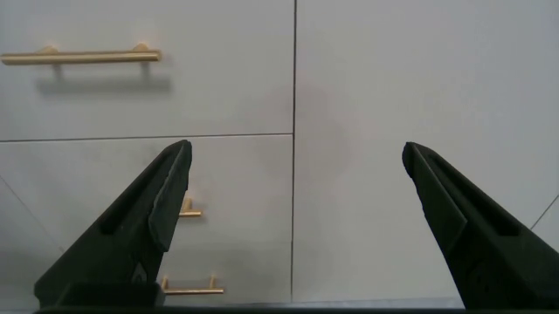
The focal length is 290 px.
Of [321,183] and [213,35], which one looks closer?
[213,35]

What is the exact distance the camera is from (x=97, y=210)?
17.02 inches

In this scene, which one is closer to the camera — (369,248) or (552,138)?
(552,138)

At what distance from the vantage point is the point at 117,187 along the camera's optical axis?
1.325ft

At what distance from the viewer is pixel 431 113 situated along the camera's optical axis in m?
0.342

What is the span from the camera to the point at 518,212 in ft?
1.596

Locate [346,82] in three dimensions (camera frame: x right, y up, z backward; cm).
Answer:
(7.5, 8.2, -31.1)

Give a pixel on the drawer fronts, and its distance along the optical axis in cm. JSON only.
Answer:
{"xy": [148, 105], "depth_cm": 32.2}

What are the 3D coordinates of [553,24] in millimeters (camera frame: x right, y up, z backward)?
(274, 131, -280)

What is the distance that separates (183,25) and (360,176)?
0.954ft

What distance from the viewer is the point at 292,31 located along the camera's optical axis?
10.83 inches

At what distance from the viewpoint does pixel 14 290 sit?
606mm

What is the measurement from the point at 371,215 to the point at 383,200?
3.7 cm

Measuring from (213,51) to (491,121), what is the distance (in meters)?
0.346

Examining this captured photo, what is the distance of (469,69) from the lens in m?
0.307

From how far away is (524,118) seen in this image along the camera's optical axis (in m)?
0.353

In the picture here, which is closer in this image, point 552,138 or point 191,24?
point 191,24

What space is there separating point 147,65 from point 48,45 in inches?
3.63
